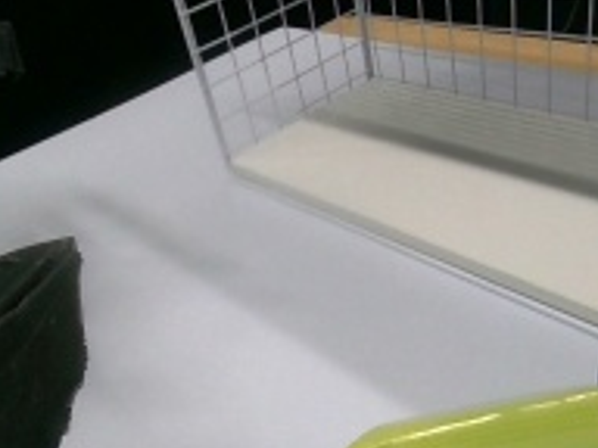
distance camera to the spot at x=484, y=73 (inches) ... 21
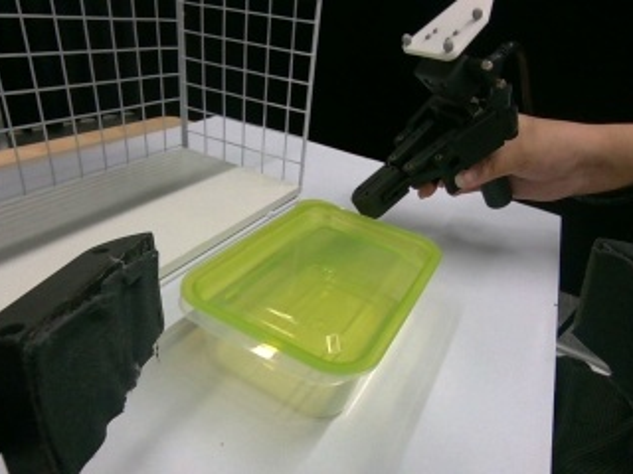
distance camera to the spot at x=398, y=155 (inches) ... 13
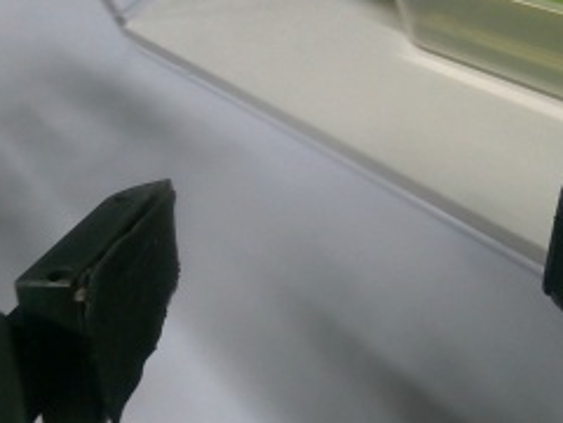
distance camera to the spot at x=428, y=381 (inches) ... 6
